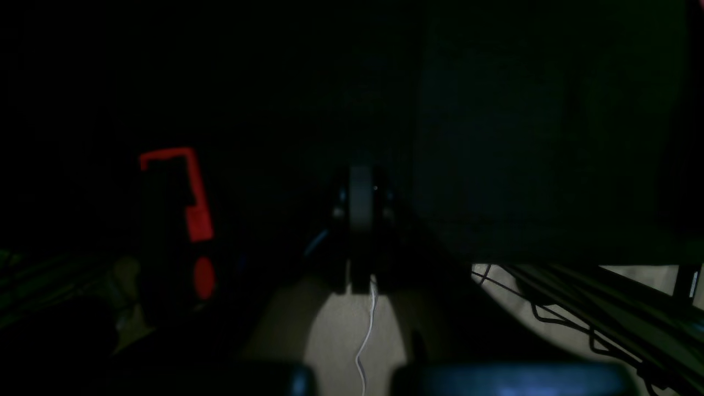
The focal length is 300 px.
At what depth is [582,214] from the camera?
201 mm

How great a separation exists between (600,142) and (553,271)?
1.005ft

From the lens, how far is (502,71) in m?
0.185

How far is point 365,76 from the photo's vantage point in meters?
0.181

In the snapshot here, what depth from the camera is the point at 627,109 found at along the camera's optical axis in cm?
19.3

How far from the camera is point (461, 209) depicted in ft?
0.638

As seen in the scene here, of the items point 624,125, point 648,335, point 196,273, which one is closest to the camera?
point 196,273

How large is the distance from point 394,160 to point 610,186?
0.489 ft

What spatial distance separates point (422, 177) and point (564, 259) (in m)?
0.117

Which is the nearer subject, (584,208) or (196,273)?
(196,273)

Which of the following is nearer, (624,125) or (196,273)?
(196,273)

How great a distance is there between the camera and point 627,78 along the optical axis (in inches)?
7.50

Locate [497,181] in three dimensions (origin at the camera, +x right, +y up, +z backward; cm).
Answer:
(9.1, 1.3, -19.4)

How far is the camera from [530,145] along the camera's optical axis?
0.192 meters

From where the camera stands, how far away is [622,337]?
34.5cm

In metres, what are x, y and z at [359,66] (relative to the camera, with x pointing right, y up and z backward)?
(0.002, 0.082, -0.180)

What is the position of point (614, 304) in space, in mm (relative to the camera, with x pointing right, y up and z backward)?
(314, -126, -360)

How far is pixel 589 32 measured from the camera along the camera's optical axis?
185mm

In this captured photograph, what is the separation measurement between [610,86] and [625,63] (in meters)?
0.017

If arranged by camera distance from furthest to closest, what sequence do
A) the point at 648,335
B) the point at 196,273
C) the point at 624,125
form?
the point at 648,335
the point at 624,125
the point at 196,273

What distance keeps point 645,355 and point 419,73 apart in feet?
1.269

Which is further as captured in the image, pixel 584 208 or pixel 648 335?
pixel 648 335

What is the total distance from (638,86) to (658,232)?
0.335ft
